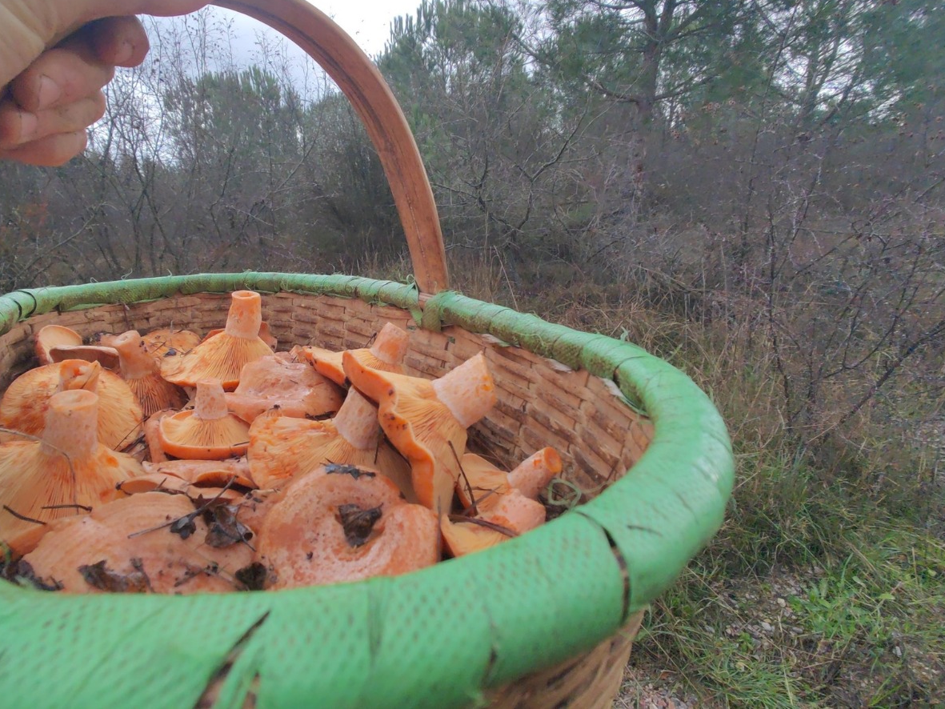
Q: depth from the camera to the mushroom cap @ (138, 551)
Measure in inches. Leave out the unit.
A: 9.7
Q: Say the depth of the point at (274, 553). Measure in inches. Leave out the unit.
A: 10.3
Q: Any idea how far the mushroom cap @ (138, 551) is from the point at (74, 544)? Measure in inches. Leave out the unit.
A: 0.9
